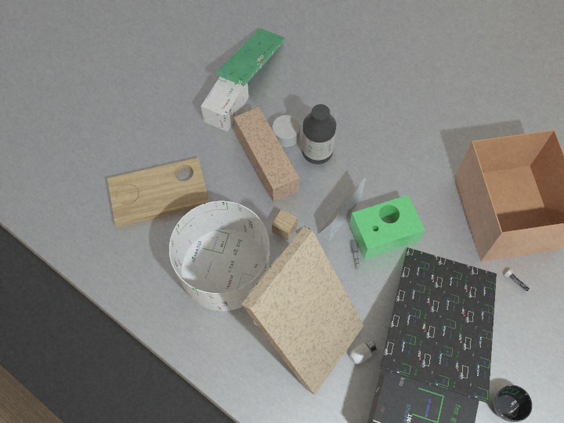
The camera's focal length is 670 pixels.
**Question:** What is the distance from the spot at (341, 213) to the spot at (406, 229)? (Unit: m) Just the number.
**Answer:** 0.11

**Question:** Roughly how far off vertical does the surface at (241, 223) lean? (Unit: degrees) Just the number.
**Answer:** 3

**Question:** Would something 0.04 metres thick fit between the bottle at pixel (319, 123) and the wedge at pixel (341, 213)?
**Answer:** yes

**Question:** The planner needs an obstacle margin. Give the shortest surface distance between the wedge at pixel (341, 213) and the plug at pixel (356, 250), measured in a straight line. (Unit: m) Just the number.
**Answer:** 0.03

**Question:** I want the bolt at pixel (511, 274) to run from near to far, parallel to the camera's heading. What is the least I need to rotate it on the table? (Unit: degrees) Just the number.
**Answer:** 43

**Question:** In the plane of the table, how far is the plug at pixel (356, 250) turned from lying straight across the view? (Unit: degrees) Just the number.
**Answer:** 83

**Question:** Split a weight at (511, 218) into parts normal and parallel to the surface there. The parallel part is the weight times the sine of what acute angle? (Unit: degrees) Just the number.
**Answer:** 0

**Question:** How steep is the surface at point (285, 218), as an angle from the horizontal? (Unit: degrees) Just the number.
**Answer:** 0

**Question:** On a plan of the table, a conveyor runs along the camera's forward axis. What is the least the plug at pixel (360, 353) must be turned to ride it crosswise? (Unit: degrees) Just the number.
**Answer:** 33

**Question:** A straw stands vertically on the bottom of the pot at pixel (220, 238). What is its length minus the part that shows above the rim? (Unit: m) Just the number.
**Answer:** 0.10

